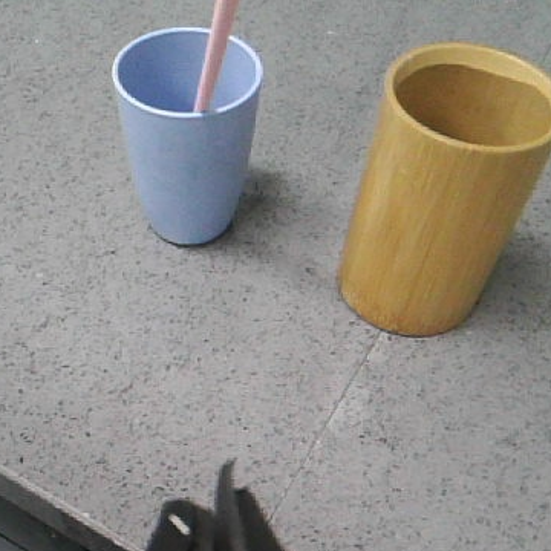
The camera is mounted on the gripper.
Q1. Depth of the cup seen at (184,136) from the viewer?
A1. 38.1 cm

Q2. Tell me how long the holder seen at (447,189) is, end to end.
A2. 14.9 cm

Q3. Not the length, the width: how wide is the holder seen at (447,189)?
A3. 7.7 cm

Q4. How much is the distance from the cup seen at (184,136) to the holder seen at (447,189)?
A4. 13.1 cm

